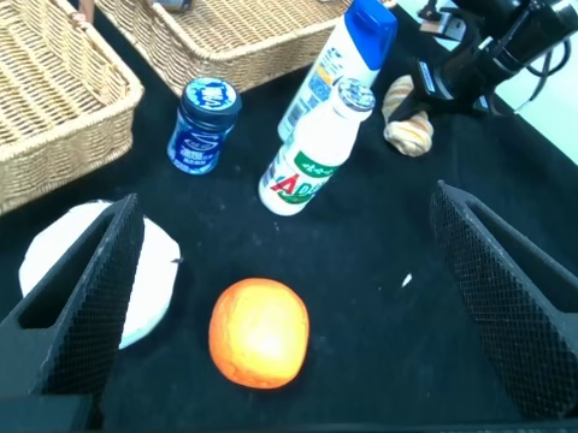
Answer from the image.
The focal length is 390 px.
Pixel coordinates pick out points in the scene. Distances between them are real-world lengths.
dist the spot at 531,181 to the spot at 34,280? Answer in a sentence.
The straight-line distance between the spot at 531,181 and the spot at 34,280 is 0.663m.
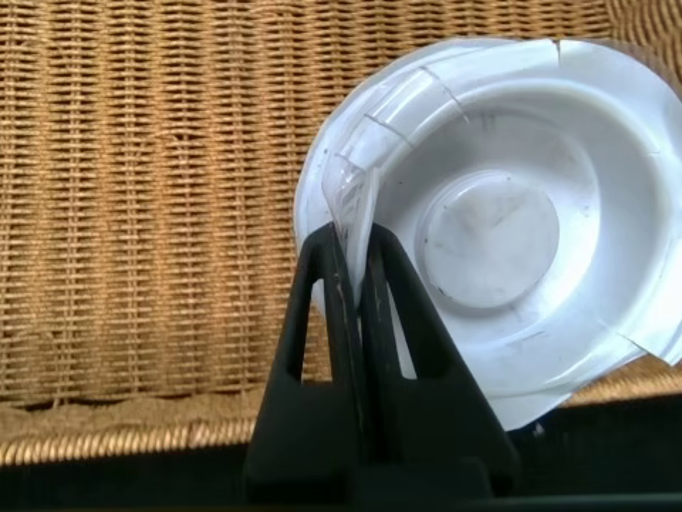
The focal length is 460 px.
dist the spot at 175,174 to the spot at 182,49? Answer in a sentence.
The straight-line distance between the spot at 175,174 and the spot at 182,49 is 0.070m.
